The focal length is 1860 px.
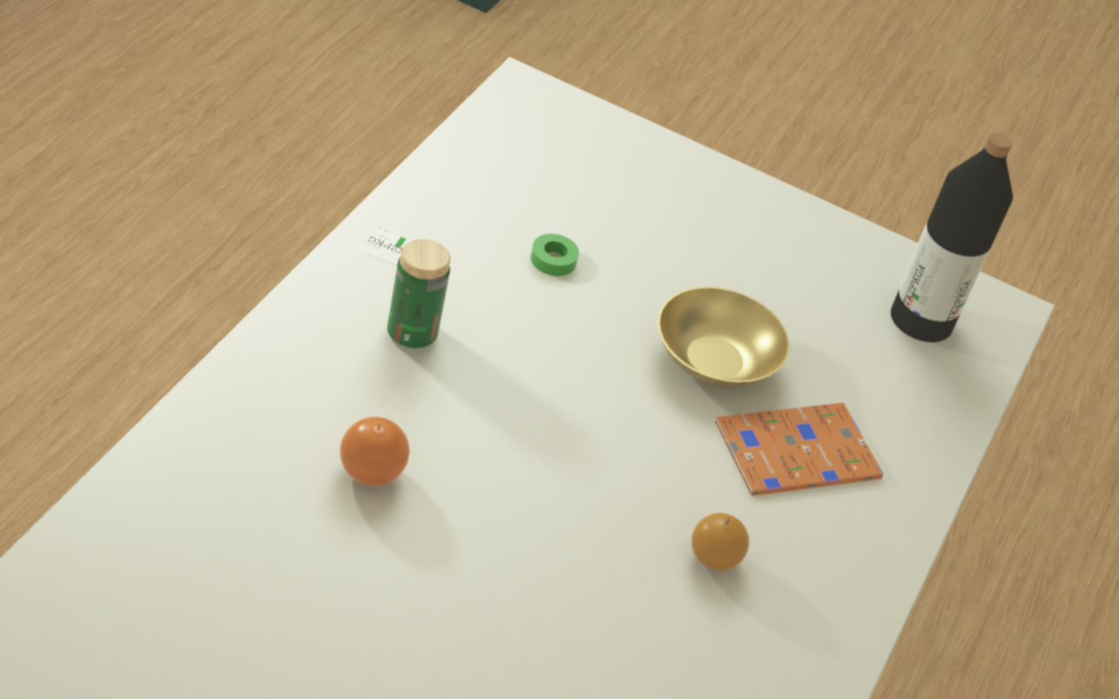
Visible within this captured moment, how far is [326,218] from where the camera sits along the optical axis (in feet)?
12.443

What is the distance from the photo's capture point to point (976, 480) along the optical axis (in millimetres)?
3597

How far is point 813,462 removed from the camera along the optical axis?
7.463 feet

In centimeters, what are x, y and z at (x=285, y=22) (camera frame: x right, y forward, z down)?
(-62.5, 424.6, -74.6)

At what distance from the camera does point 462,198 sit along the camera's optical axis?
2523 millimetres

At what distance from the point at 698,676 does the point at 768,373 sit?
1.529ft

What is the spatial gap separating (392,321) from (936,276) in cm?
70.8

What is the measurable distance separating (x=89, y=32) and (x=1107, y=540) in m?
2.389

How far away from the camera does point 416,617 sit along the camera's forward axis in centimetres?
201.0

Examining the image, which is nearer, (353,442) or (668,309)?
(353,442)

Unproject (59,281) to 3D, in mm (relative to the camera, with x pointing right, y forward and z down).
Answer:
(-946, 3526, -128)

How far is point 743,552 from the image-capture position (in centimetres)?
210.7

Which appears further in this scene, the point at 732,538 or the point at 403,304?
the point at 403,304

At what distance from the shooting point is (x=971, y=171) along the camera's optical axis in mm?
2326

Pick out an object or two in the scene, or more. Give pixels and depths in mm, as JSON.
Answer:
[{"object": "jar", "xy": [419, 294], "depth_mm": 2231}]

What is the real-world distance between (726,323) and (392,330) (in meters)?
0.442

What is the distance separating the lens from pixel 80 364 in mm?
3386

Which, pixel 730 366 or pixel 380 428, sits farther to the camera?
pixel 730 366
